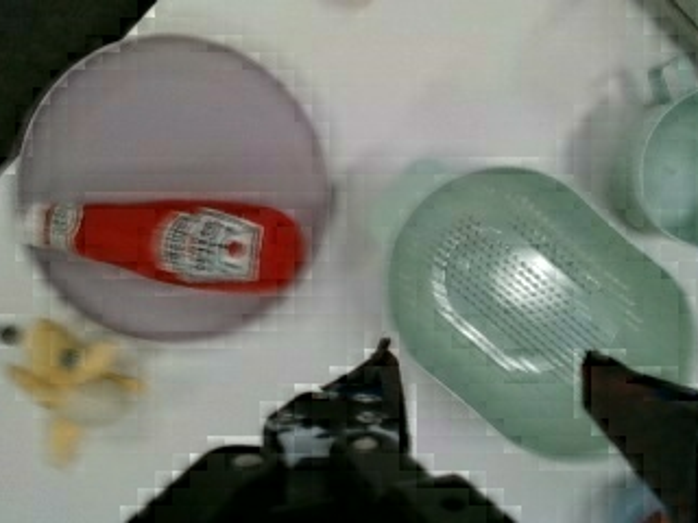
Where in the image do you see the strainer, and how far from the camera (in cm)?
(535, 306), 52.8 cm

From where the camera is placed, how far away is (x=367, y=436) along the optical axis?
0.111 meters

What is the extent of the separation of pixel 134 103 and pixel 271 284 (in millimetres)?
199

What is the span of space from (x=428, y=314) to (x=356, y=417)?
16.03 inches

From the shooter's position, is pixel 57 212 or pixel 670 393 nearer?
pixel 670 393

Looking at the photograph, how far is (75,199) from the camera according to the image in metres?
0.549

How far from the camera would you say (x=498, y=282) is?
0.529 metres

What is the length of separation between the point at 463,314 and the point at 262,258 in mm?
165

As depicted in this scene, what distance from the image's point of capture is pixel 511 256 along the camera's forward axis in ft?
1.729

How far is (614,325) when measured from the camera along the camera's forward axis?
0.524m

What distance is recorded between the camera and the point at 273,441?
11.9 centimetres

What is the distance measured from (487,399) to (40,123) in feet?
1.374

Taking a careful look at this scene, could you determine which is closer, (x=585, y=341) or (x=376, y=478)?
(x=376, y=478)

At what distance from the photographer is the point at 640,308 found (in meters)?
0.517

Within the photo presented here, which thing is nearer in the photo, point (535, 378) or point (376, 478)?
point (376, 478)

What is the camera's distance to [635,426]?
0.153 meters

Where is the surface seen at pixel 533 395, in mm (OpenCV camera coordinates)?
(143, 104, 521)

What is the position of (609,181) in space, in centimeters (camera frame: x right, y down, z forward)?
(21.7, -6.6, 55.7)
